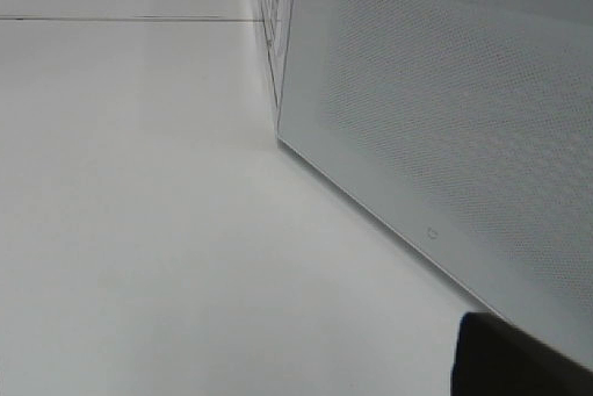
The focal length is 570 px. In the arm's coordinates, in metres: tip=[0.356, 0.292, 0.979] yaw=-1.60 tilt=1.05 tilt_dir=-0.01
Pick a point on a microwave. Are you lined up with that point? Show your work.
Microwave: pixel (434, 76)
Going straight down, the gripper lands: below the picture
Gap right in the picture ≈ 0.130 m
Gap up in the picture ≈ 0.239 m
Picture right, in the arm's axes = (cos(yaw), sin(yaw)) = (cos(-1.60), sin(-1.60)) = (-0.029, -1.000)
Picture up, in the arm's axes = (-sin(yaw), cos(yaw)) = (1.000, -0.029)
Move = gap right × picture right + gap up × picture up = 0.130 × (-0.029, -1.000) + 0.239 × (1.000, -0.029) = (0.235, -0.137) m
Target = tip + move = (0.356, 0.292) + (0.235, -0.137) = (0.591, 0.155) m
Length of the move = √(0.235² + (-0.137)²) = 0.272 m
Lined up (within 0.02 m)? 0.272 ≥ 0.02, so no
